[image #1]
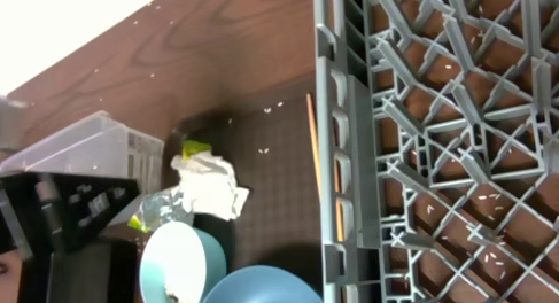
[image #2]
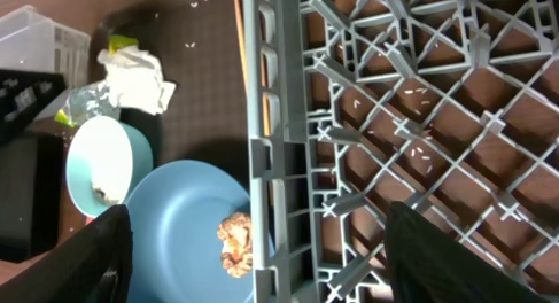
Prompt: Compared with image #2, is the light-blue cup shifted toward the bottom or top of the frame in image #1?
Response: Bottom.

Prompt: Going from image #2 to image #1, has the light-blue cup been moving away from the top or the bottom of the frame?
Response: The top.

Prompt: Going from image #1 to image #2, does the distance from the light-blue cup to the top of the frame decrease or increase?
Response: Decrease.

